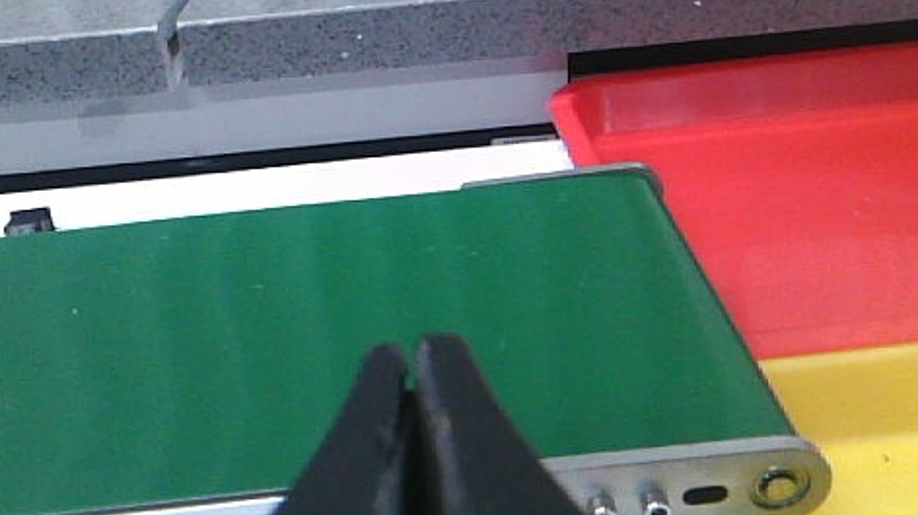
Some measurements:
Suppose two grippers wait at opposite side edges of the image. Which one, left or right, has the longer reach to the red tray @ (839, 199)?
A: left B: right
A
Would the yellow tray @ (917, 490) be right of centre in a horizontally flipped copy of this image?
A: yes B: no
B
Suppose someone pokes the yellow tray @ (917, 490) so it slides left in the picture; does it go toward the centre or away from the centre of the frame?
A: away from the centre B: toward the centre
B
